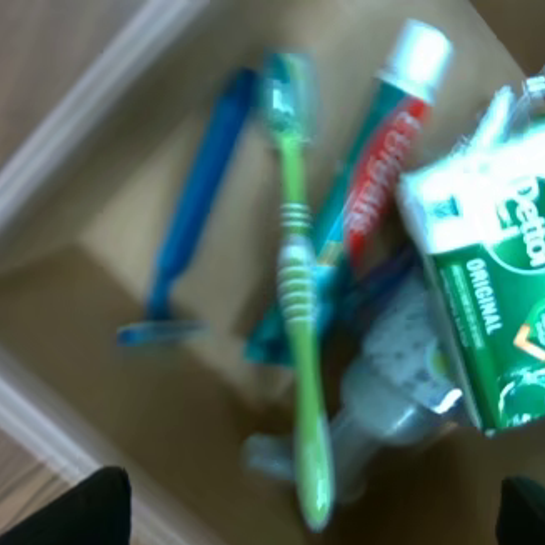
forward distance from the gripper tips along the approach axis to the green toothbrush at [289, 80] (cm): 13.5
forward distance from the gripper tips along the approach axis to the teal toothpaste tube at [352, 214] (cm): 12.8
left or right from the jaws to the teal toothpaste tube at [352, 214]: right
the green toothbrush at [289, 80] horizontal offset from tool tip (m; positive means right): -0.010
